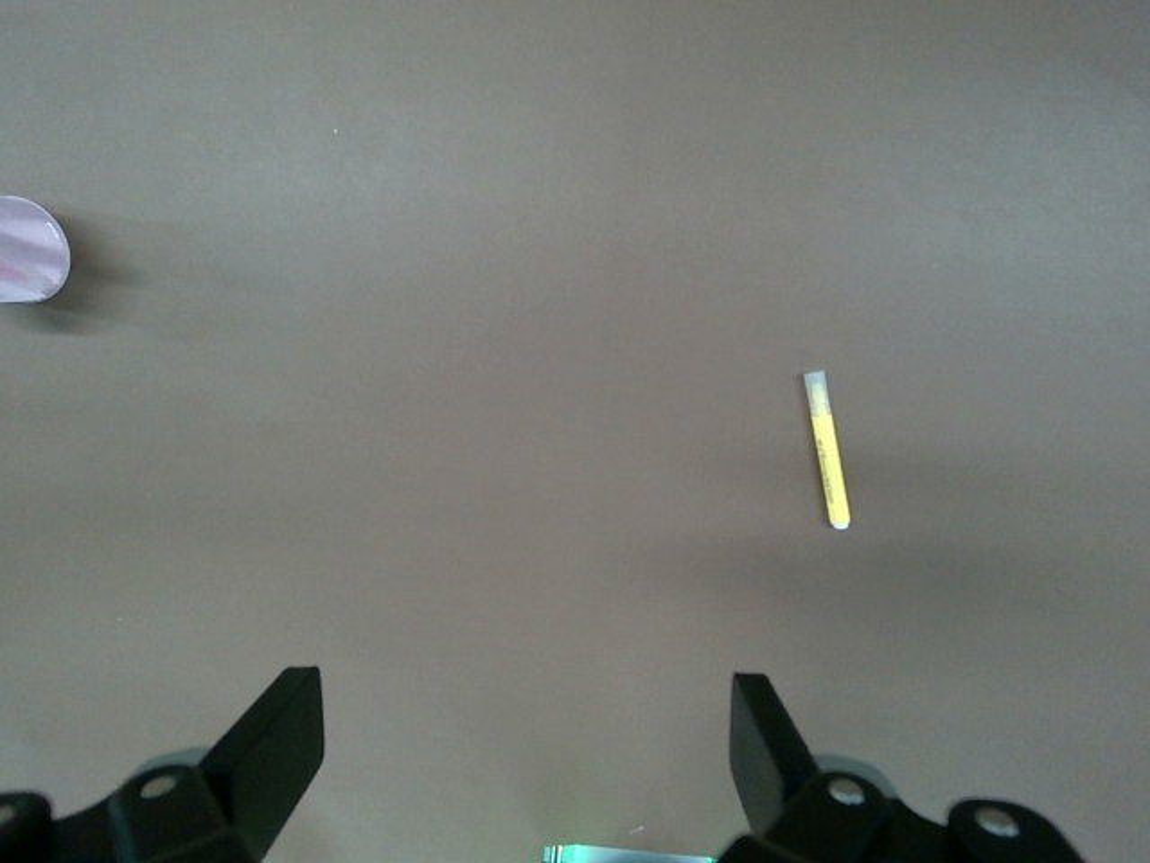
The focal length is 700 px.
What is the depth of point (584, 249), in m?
0.535
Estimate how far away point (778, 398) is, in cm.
55.4
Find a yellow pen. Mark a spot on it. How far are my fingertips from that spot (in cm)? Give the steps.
Where the fingertips would meet: pixel (533, 687), depth ≈ 16.4 cm
Yellow pen: pixel (816, 378), depth ≈ 54.8 cm
Ahead = object depth - fingertip depth = 54.8 - 16.4 = 38.4 cm
Right of the fingertips ≈ 19.8 cm
Down from the fingertips ≈ -10.4 cm
Straight-line distance = √(ahead² + right² + down²) = √(38.4² + 19.8² + (-10.4)²) = 44.4 cm
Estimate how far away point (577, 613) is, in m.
0.605
